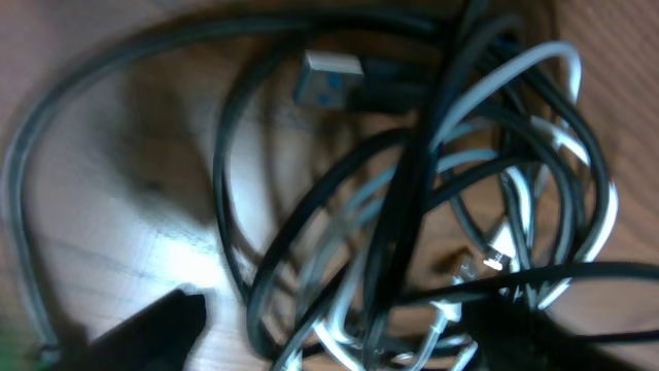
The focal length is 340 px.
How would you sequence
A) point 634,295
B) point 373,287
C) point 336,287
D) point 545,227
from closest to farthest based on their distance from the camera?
point 373,287 → point 336,287 → point 545,227 → point 634,295

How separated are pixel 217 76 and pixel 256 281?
0.222 ft

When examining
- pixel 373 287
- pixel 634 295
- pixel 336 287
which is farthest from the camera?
pixel 634 295

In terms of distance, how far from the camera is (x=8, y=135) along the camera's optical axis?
0.086m

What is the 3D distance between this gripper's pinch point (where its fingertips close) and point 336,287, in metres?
0.012

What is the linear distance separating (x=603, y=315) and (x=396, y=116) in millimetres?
200

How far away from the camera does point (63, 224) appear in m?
0.101

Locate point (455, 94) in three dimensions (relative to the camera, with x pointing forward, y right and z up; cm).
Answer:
(8.1, 3.0, 2.2)

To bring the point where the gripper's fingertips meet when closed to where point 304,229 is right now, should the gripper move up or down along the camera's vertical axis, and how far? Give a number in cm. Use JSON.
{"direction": "up", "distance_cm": 1.8}

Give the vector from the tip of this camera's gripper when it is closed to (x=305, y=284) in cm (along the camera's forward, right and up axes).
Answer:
(2.8, -0.9, -0.3)

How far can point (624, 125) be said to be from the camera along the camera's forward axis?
133 mm

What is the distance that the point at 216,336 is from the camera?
0.451ft

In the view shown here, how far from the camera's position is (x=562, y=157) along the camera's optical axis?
11.7cm

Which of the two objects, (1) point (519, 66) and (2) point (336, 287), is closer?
(1) point (519, 66)

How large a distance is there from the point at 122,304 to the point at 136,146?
0.204 ft

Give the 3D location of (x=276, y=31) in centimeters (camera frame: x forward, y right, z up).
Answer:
(8.9, -1.5, 4.1)

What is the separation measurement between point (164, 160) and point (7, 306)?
0.075m

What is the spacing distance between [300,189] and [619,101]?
0.412ft

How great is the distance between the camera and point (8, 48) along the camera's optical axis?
0.078 metres

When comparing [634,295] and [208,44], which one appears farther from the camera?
[634,295]

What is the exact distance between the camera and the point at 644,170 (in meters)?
0.148

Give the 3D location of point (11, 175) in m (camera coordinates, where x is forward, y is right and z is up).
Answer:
(0.091, -0.088, 0.003)

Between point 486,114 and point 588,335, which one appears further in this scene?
point 588,335

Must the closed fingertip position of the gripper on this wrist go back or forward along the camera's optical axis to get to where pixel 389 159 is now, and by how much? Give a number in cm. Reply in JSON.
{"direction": "forward", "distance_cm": 2.1}

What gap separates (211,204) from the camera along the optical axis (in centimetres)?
10.9

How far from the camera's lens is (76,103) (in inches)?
3.40

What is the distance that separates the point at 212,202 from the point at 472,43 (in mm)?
89
